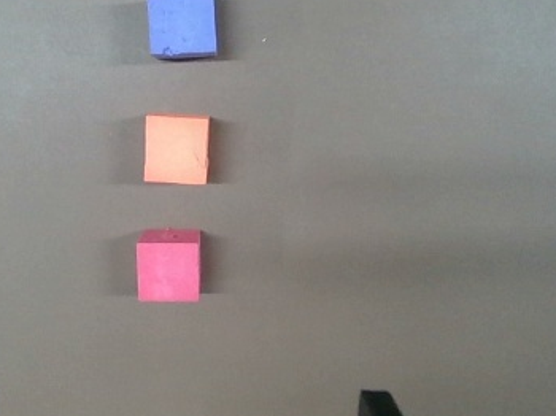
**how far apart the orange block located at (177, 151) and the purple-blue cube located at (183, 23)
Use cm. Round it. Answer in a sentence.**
The Euclidean distance from the orange block located at (177, 151) to the purple-blue cube located at (183, 23) measures 12 centimeters.

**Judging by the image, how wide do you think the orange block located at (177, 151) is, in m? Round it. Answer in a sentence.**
The orange block located at (177, 151) measures 0.06 meters across.

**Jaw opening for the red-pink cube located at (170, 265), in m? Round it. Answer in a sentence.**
The red-pink cube located at (170, 265) is roughly 0.06 meters across.

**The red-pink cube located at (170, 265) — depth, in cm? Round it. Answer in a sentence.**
In this image, the depth of the red-pink cube located at (170, 265) is roughly 60 centimeters.

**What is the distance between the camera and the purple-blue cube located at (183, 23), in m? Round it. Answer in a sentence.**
From where the picture was taken, the purple-blue cube located at (183, 23) is about 0.57 meters away.

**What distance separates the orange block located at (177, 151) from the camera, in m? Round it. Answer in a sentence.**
Relative to the camera, the orange block located at (177, 151) sits at a depth of 0.59 meters.

